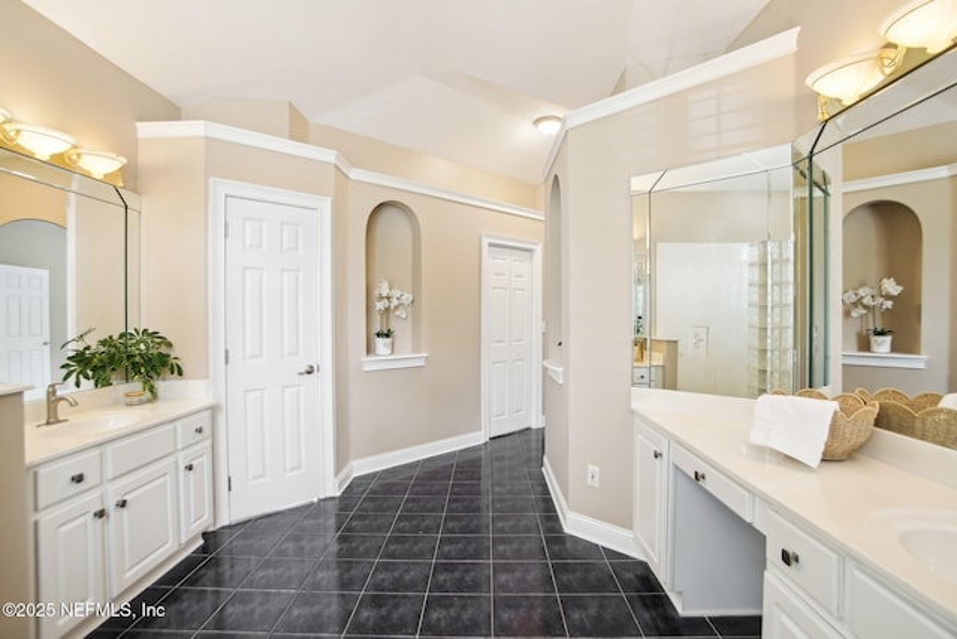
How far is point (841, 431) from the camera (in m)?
1.28
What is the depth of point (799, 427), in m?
1.30
